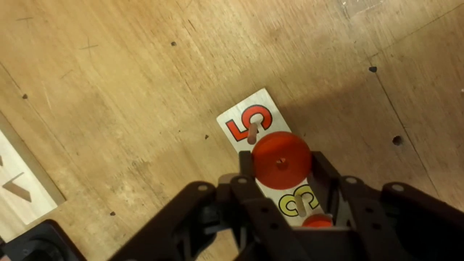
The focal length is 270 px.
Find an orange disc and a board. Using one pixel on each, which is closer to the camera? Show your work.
Orange disc: at (281, 152), depth ≈ 16.5 cm
Board: at (255, 111), depth ≈ 25.1 cm
Compare the depths: 16.5 < 25.1
Answer: orange disc
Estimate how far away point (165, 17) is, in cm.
24.2
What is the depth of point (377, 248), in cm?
7.6
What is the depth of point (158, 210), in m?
0.292
